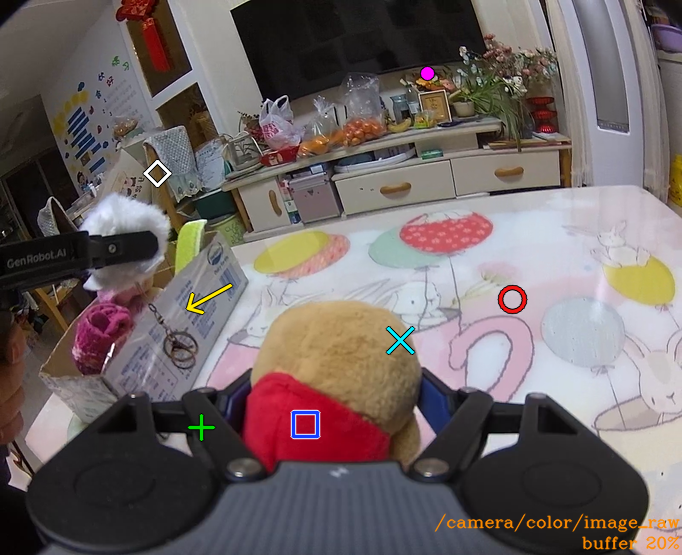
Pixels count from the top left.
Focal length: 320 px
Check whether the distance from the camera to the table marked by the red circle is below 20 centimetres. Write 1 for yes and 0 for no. 0
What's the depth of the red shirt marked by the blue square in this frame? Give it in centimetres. 8.3 centimetres
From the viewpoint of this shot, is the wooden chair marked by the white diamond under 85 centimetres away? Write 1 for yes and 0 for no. 0
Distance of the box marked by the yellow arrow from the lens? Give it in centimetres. 33.4 centimetres
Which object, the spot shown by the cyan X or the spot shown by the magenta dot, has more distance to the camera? the spot shown by the magenta dot
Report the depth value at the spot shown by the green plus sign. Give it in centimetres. 7.0 centimetres
